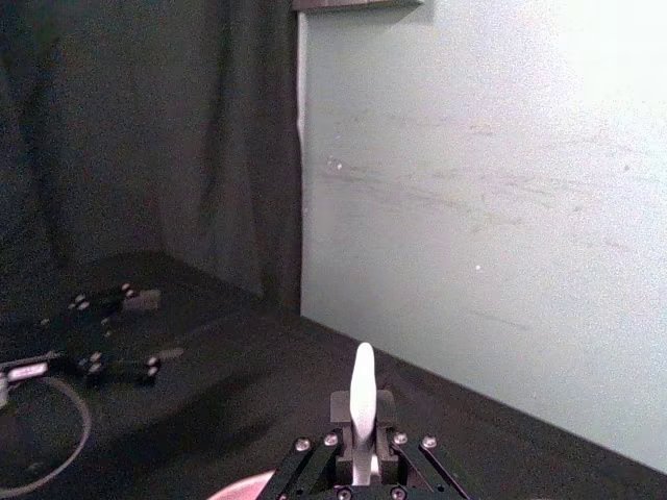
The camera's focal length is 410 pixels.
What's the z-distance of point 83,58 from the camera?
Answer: 25.3 inches
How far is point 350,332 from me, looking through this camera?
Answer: 38.0 inches
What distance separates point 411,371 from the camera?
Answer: 20.0 inches
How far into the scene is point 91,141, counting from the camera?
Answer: 27.2 inches
